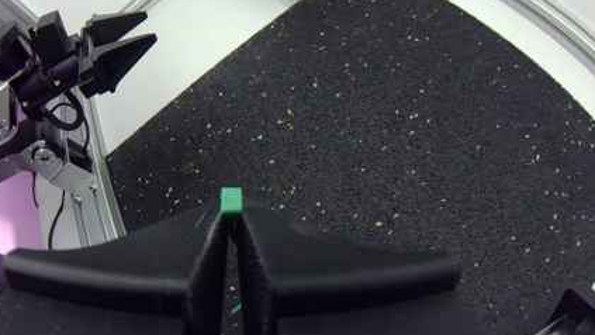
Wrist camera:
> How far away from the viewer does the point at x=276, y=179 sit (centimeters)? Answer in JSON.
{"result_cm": 38.4}
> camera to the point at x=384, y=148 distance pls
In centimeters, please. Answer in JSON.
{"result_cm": 35.9}
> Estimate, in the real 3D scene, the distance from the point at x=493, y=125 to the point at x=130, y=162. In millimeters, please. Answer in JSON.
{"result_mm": 519}
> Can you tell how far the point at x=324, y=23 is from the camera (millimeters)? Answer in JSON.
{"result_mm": 450}
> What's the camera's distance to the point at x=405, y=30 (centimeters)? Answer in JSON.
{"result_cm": 40.4}
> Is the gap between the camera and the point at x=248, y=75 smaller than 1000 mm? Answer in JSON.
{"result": true}
